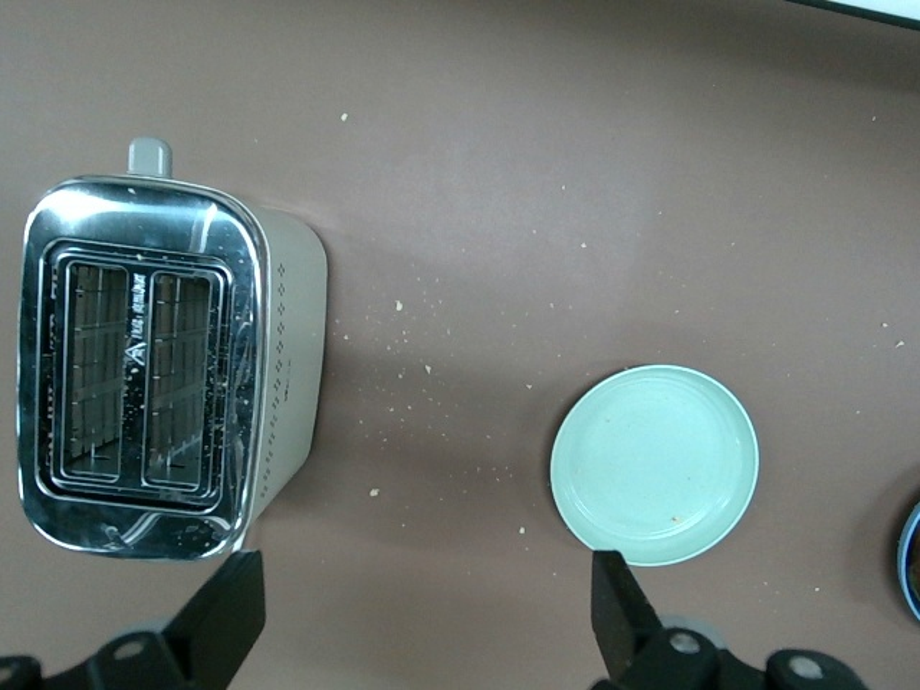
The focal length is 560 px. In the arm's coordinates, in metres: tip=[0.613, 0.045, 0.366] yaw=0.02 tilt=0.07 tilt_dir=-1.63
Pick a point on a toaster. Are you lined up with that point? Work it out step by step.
Toaster: at (174, 308)
Going straight down, the gripper lands at: (455, 355)
Error right in the image ≈ -0.178 m
Error up in the image ≈ 0.063 m
Image right, in the arm's axes = (cos(yaw), sin(yaw)) = (cos(0.02), sin(0.02)) = (1.000, 0.020)
Image up, in the arm's axes = (-sin(yaw), cos(yaw)) = (-0.020, 1.000)
Move = error right × image right + error up × image up = -0.178 × (1.000, 0.020) + 0.063 × (-0.020, 1.000) = (-0.179, 0.059) m
Target = tip + move = (0.613, 0.045) + (-0.179, 0.059) = (0.434, 0.104) m
Distance to move = √((-0.179)² + 0.059²) = 0.188 m
Lined up (within 0.02 m)? 0.188 ≥ 0.02, so no
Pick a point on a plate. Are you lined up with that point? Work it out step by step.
Plate: at (653, 466)
Going straight down, the gripper lands at: (455, 355)
Error right in the image ≈ 0.191 m
Error up in the image ≈ -0.113 m
Image right, in the arm's axes = (cos(yaw), sin(yaw)) = (cos(0.02), sin(0.02)) = (1.000, 0.020)
Image up, in the arm's axes = (-sin(yaw), cos(yaw)) = (-0.020, 1.000)
Move = error right × image right + error up × image up = 0.191 × (1.000, 0.020) + (-0.113) × (-0.020, 1.000) = (0.193, -0.109) m
Target = tip + move = (0.613, 0.045) + (0.193, -0.109) = (0.806, -0.064) m
Distance to move = √(0.193² + (-0.109)²) = 0.222 m
Lined up (within 0.02 m)? 0.222 ≥ 0.02, so no
